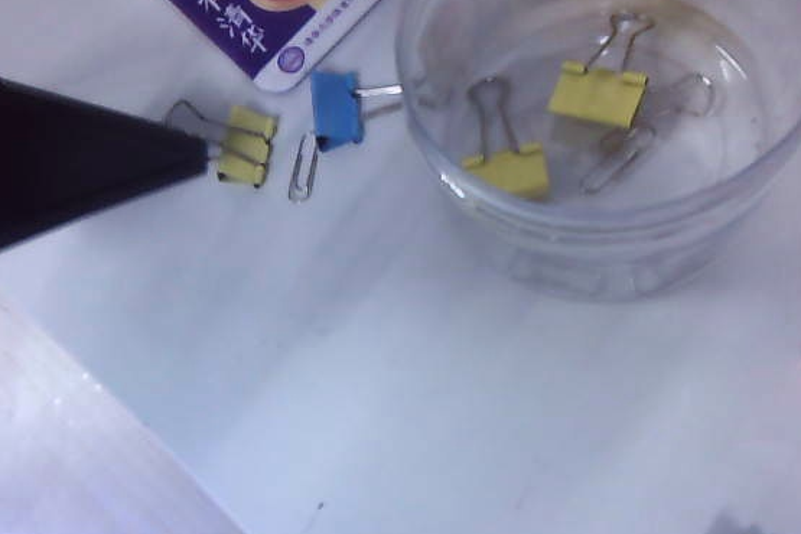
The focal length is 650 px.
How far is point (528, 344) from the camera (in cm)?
20.1
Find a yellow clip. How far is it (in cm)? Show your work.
Location: (598, 95)
Endpoints: (558, 88), (642, 102)
Size in the image = √((642 - 558)² + (102 - 88)²) = 85 px
True size ≈ 2.5 cm
Distance from the camera = focal length · true size / size in the image = 650 · 2.5 / 85 = 19.1 cm
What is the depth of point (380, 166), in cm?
22.7
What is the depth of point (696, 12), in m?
0.202
